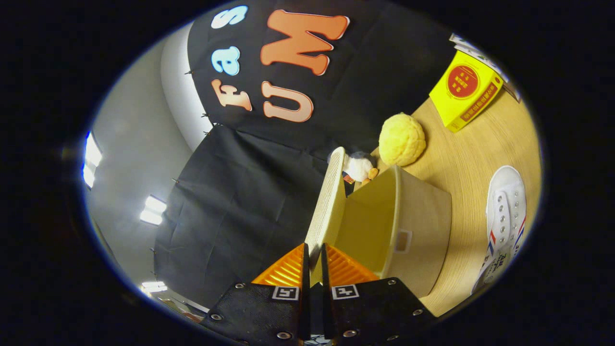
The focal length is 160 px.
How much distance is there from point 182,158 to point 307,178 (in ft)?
6.635

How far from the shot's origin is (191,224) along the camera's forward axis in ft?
2.631

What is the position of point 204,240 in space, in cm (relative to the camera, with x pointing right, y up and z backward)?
(-71.6, -46.0, -78.9)

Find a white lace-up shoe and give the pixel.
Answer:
(505, 216)

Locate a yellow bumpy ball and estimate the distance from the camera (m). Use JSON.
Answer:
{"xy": [402, 139], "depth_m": 0.343}

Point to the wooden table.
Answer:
(461,158)

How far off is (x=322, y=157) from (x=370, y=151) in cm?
34.7

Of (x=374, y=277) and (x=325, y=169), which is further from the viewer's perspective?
(x=325, y=169)

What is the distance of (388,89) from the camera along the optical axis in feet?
1.508

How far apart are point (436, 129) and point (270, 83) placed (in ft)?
2.371

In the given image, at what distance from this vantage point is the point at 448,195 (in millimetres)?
225

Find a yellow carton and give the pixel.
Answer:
(465, 91)

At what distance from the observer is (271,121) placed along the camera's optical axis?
2.972 feet

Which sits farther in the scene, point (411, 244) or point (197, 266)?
point (197, 266)

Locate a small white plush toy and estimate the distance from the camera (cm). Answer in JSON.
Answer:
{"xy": [358, 167], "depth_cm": 59.3}

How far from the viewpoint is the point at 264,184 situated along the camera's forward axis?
102.2 cm

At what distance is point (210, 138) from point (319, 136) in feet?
2.953

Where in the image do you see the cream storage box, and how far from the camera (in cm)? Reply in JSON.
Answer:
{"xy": [413, 226], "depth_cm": 17.2}

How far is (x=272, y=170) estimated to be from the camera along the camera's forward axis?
1.071 m

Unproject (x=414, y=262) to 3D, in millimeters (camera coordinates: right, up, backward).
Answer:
(135, -126, -150)

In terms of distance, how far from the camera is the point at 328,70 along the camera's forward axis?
474 mm

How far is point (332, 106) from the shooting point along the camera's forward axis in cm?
66.7

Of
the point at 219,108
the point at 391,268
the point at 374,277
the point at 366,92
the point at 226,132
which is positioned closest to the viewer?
the point at 374,277
